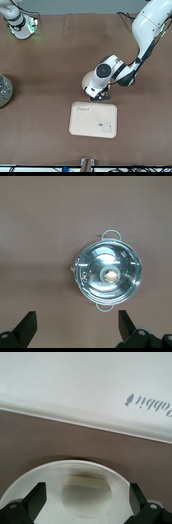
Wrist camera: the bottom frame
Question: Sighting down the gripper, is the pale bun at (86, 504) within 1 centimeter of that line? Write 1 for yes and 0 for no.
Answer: 0

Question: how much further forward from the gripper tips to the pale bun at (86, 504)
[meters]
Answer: Around 0.01 meters forward.

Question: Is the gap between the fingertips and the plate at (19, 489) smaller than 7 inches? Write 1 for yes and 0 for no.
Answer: 1

